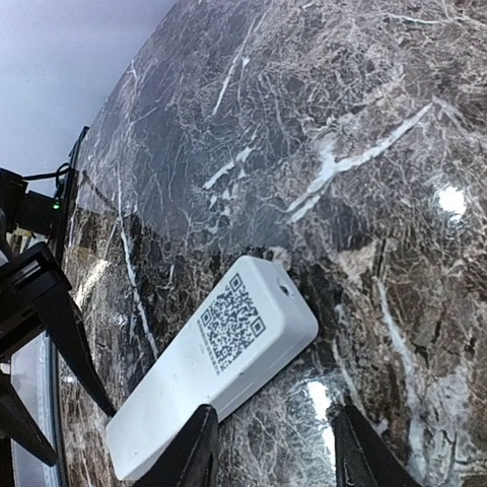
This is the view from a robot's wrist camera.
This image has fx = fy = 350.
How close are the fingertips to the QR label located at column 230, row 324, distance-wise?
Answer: around 3.7 cm
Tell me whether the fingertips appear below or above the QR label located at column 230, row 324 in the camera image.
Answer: below
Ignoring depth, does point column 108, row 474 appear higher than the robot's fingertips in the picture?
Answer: no
